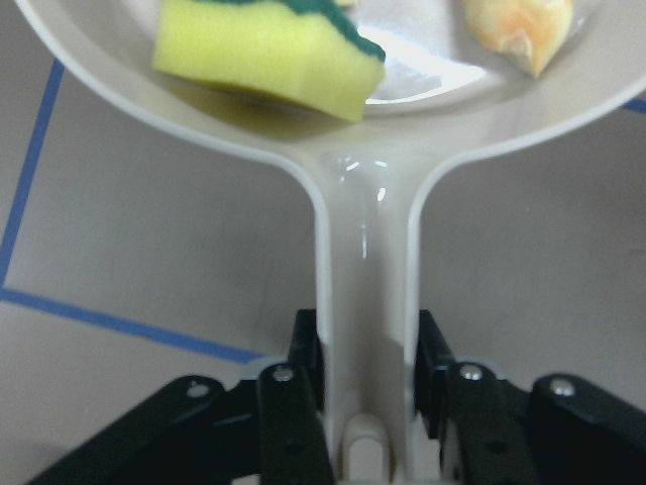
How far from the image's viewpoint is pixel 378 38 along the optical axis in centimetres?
18.4

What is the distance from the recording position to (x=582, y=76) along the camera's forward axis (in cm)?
15.0

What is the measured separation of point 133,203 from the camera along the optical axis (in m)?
0.35

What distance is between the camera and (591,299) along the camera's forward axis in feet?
1.08

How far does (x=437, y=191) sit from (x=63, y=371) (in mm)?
294

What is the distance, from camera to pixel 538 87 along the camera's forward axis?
0.533ft

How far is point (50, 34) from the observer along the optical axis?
0.13 metres

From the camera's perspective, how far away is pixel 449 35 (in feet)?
0.60

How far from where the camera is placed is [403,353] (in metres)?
0.14

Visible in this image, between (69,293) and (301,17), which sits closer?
(301,17)

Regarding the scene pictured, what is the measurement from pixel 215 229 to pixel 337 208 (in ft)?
0.69

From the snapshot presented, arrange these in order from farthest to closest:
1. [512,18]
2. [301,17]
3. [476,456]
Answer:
1. [512,18]
2. [301,17]
3. [476,456]

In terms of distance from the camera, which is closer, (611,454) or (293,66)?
(611,454)

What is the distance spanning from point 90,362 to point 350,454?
9.83 inches

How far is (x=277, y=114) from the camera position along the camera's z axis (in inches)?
6.85

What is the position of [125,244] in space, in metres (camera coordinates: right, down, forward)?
(-0.147, 0.002, 0.341)

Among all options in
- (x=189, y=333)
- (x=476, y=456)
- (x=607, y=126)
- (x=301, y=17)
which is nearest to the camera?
(x=476, y=456)

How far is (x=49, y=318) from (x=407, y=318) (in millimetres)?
294

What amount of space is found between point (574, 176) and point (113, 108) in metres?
0.35

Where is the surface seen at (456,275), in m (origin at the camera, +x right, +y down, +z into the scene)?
(0.092, 0.024, 0.333)

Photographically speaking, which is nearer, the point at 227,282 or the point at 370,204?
the point at 370,204

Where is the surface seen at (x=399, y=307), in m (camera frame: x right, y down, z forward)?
(0.022, 0.020, 0.144)

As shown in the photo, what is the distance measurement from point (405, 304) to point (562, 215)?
9.84 inches
